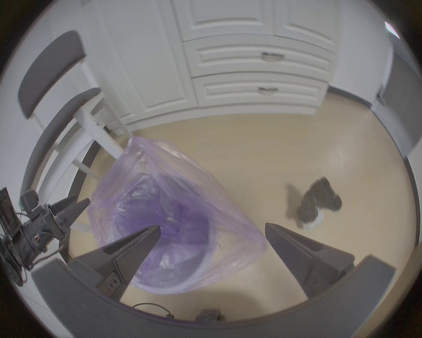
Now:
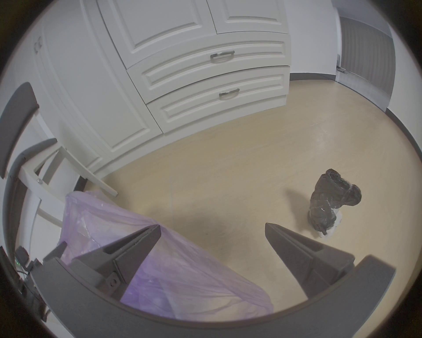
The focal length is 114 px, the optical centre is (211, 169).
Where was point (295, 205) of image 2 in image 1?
[291, 198]
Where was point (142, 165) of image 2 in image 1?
[172, 129]
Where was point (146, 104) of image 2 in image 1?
[191, 78]
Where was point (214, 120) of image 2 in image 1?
[247, 108]
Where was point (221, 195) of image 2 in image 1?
[237, 172]
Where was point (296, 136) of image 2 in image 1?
[312, 146]
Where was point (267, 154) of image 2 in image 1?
[282, 152]
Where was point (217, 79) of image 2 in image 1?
[261, 74]
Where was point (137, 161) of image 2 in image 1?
[167, 125]
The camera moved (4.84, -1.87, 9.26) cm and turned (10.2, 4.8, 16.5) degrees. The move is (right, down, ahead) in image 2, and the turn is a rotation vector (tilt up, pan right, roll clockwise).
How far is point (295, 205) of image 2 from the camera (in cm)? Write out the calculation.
Same point in image 1: (291, 198)
Lens distortion: too large to triangulate
Depth by eye: about 28.7 cm
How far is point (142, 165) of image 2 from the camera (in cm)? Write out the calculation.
Same point in image 1: (172, 129)
Lens distortion: too large to triangulate
Depth by eye: about 60.7 cm
